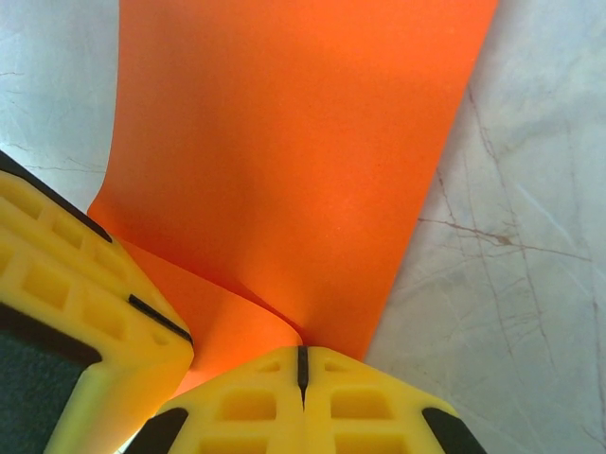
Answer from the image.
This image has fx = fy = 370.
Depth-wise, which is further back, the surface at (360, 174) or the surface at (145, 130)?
the surface at (145, 130)
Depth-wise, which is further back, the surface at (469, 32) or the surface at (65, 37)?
the surface at (65, 37)
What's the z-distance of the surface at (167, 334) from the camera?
8.6 cm
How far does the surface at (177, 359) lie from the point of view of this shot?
8.4 cm
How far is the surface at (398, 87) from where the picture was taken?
7.7 cm
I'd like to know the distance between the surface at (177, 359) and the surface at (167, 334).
0.6 cm
